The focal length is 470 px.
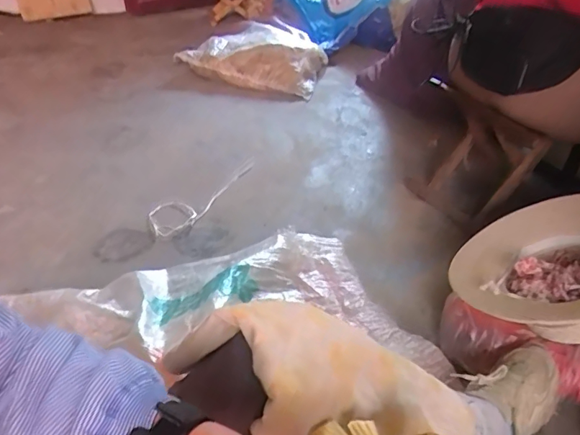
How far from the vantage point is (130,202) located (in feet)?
3.64

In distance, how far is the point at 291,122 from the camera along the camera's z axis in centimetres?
156.3

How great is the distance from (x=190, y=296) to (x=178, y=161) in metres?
0.51

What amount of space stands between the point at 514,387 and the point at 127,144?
1.13m

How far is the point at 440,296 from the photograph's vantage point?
0.92 metres

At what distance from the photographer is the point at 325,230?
108.0 centimetres

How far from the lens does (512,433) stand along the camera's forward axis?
59.4 centimetres

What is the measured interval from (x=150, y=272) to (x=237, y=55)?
1055 millimetres

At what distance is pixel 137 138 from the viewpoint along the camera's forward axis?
4.465ft

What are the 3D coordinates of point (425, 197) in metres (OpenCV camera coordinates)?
(0.337, -0.049, 1.176)

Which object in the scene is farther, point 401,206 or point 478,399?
point 401,206

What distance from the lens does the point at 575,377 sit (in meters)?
0.69

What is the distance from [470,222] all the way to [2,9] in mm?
2345

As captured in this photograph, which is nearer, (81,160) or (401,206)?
(401,206)

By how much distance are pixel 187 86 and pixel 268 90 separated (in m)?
0.32

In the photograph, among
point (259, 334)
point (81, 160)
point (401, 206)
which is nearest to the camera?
point (259, 334)

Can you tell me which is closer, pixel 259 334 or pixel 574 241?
pixel 259 334

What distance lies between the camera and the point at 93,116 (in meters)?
1.48

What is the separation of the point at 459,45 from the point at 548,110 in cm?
21.8

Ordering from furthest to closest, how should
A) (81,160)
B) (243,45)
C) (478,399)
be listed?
(243,45) → (81,160) → (478,399)

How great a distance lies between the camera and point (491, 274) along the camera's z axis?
78.0cm

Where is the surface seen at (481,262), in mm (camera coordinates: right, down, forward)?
(326, 76, 804)

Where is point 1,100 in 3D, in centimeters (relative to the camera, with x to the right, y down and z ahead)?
(-93.5, -37.9, 153.4)
